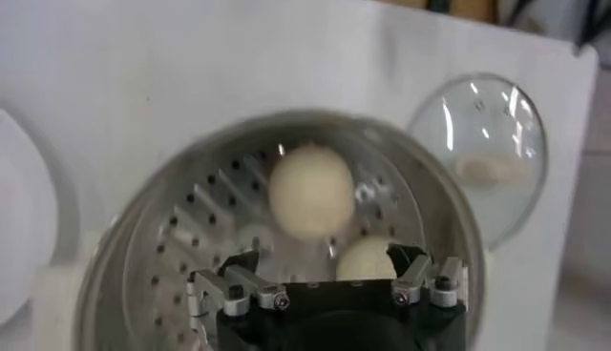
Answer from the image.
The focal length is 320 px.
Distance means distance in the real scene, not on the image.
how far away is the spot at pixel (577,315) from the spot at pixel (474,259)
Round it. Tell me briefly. Straight line: 0.79 m.
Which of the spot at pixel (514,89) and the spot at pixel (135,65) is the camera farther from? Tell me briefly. The spot at pixel (514,89) is farther.
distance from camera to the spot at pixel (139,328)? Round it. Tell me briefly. Approximately 0.25 m.
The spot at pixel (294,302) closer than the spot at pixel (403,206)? yep
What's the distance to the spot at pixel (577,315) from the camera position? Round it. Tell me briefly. It's about 0.78 m away.
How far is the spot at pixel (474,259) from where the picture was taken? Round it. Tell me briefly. Estimated at 0.26 m.
